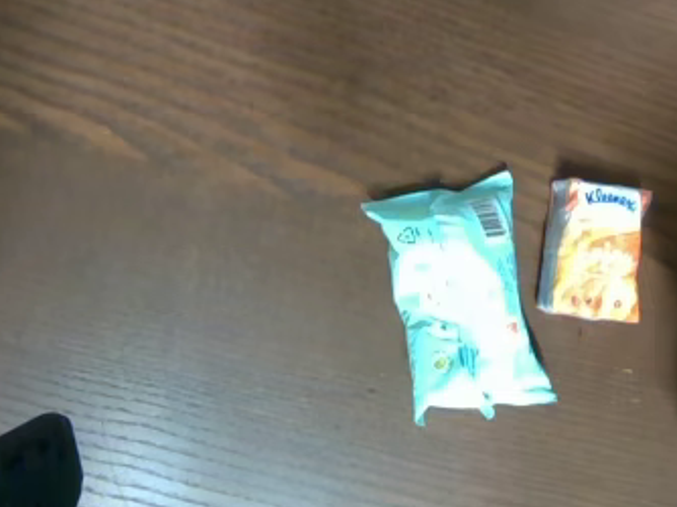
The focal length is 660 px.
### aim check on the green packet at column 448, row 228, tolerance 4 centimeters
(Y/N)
N

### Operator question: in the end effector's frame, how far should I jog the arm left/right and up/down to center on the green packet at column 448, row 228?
right: 3.1 centimeters, then down: 7.9 centimeters

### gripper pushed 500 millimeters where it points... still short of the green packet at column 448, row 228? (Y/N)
N

